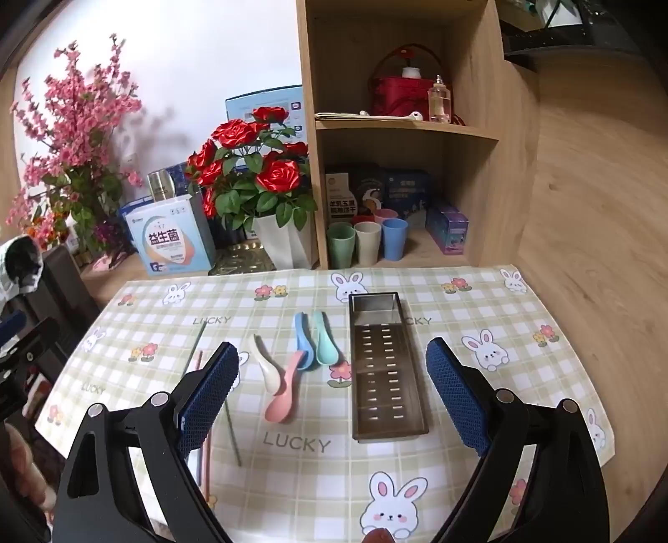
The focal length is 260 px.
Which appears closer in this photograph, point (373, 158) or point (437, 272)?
point (437, 272)

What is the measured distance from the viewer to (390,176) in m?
0.757

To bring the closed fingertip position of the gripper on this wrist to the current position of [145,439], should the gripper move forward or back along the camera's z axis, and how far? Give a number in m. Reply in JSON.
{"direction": "back", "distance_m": 0.082}

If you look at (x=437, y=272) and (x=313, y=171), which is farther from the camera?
(x=437, y=272)

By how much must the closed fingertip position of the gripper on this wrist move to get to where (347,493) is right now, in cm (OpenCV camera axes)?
(2.1, 23.1, 10.5)

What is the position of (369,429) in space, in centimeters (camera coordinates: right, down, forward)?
(5.5, 21.1, 31.0)

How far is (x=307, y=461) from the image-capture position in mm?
275

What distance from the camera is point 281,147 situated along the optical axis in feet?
1.447

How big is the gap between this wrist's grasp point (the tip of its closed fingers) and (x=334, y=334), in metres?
0.345

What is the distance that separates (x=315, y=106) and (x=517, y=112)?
1.507 ft

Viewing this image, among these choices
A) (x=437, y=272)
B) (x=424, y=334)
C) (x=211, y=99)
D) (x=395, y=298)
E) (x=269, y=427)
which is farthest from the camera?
(x=211, y=99)

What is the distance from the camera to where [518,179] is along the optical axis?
18.36 inches

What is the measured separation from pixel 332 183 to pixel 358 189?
77 millimetres

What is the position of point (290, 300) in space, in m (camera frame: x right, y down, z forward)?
(-0.085, 0.050, 0.559)

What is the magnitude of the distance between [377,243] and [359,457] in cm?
50.4

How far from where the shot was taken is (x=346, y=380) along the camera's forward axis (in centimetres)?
38.3

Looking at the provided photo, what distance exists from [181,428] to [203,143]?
98.0 centimetres

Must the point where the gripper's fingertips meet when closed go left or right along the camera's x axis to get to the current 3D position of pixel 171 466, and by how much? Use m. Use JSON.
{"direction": "left", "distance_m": 0.041}

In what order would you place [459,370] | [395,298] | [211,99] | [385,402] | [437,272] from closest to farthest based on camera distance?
[459,370] < [385,402] < [395,298] < [437,272] < [211,99]

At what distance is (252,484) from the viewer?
0.800 ft

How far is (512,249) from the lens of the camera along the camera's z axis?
0.577 metres

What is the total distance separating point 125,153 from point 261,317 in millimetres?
990

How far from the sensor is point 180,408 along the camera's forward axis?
0.064 m

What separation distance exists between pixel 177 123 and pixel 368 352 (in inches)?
38.96

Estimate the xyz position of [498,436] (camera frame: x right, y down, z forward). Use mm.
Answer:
(47, 45, 50)

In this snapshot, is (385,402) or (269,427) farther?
(385,402)

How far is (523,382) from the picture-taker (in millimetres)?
322
